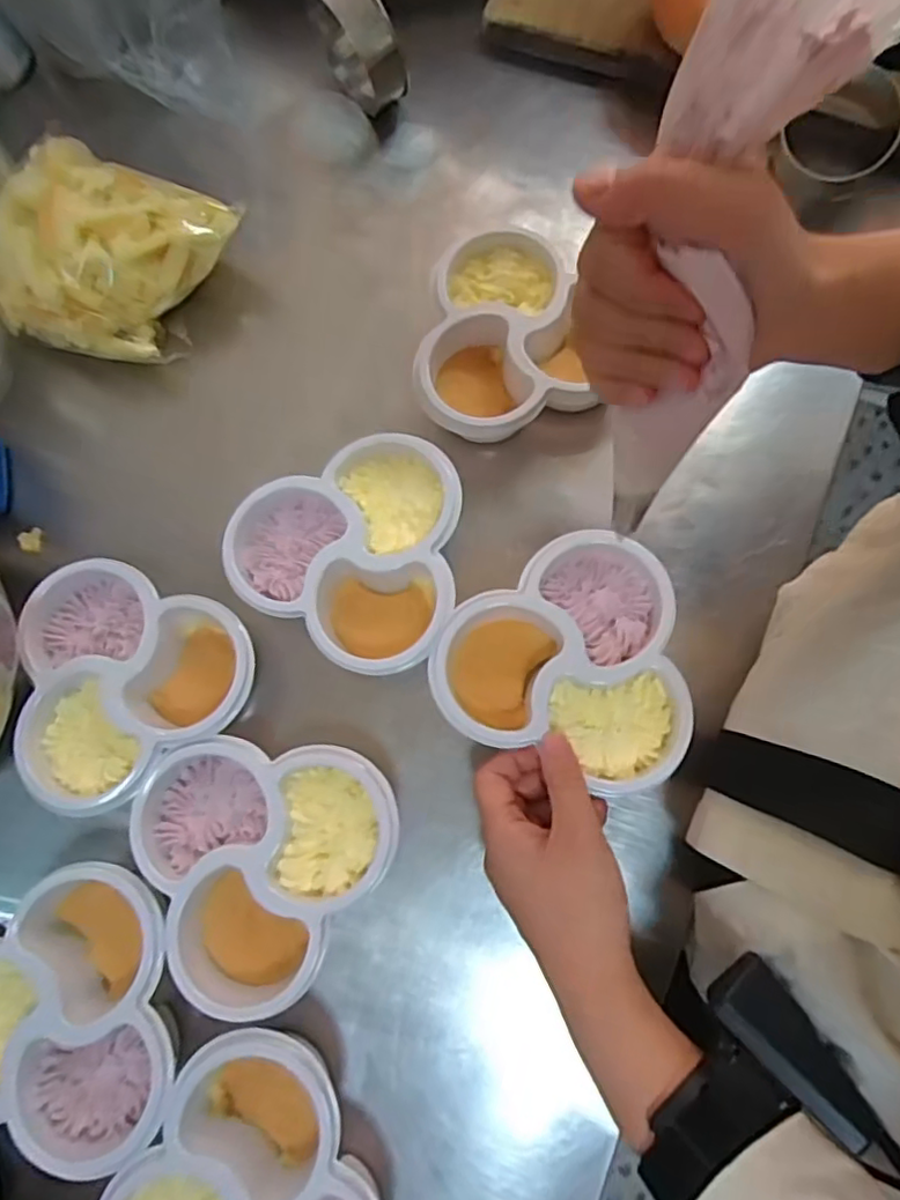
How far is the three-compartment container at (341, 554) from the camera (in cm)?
41.4
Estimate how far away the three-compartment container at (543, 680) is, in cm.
38.9
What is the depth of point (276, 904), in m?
0.354
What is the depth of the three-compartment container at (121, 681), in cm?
40.3
